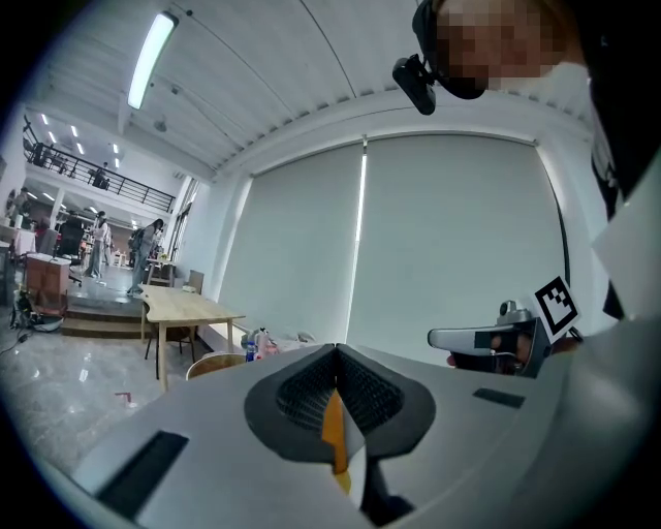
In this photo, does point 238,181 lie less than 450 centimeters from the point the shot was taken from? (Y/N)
Y.
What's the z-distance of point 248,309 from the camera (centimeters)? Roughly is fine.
It's about 161 centimeters away.
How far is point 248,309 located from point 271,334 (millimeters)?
Straight line: 432 millimeters.
